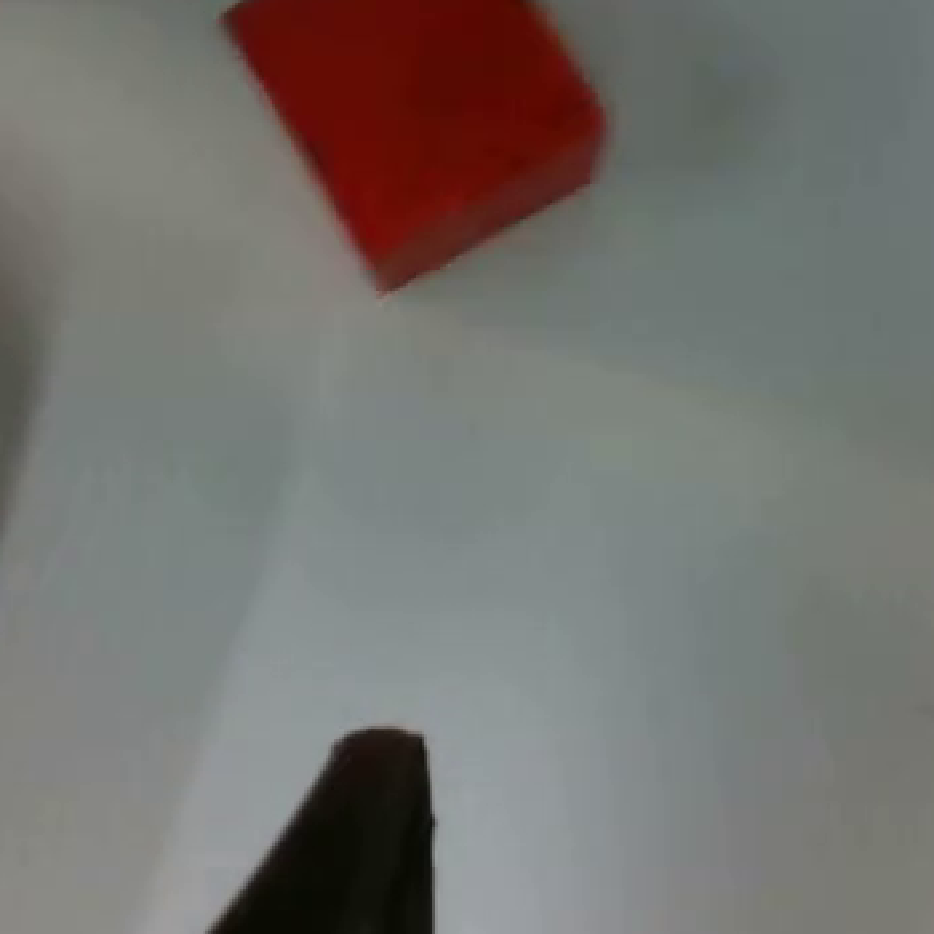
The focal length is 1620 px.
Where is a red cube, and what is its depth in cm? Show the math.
Position in the image: (420, 86)
Edge pixels: (304, 158), (545, 15)
Size in the image = √((545 - 304)² + (158 - 15)²) = 280 px
Physical size ≈ 4.8 cm
Distance = focal length × physical size / size in the image = 1620 × 4.8 / 280 = 27.8 cm
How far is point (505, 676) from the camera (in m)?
0.313
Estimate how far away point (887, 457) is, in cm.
31.7
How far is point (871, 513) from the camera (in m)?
0.316
